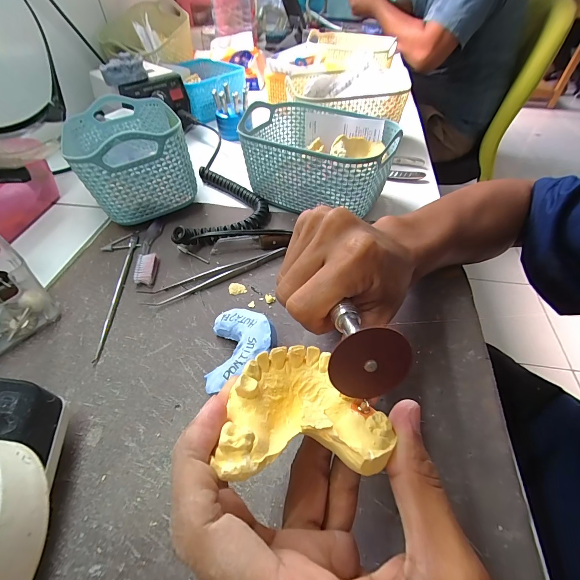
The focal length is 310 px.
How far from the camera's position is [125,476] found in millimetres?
195

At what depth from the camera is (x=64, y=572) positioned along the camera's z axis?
0.541ft

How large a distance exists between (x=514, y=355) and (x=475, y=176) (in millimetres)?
647

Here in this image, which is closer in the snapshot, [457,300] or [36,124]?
[457,300]

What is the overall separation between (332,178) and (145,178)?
0.614 ft

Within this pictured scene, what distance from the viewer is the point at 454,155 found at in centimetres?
116.0

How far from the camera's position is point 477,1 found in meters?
0.759

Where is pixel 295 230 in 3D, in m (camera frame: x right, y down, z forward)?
(0.004, -0.040, 0.209)

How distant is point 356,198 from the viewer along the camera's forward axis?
32.2 centimetres

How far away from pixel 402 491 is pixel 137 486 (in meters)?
0.161

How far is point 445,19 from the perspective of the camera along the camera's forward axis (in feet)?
2.543

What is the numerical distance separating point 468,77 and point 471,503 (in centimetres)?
117.2

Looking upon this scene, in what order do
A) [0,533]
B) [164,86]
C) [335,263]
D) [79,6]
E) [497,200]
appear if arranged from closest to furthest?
[0,533], [335,263], [497,200], [164,86], [79,6]

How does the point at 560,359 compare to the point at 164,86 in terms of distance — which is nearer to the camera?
the point at 164,86

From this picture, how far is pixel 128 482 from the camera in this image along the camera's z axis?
0.631ft

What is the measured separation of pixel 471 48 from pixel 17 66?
3.463 ft

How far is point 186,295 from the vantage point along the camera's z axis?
28.9 centimetres

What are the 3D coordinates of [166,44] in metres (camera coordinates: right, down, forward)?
(-0.252, -0.501, 0.637)

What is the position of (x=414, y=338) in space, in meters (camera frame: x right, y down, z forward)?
(0.102, 0.040, 0.256)

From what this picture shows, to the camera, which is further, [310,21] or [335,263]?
[310,21]

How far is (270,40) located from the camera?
0.926m

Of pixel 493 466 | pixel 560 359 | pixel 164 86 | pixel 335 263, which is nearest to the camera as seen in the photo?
pixel 335 263

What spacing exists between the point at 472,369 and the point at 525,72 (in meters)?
1.019
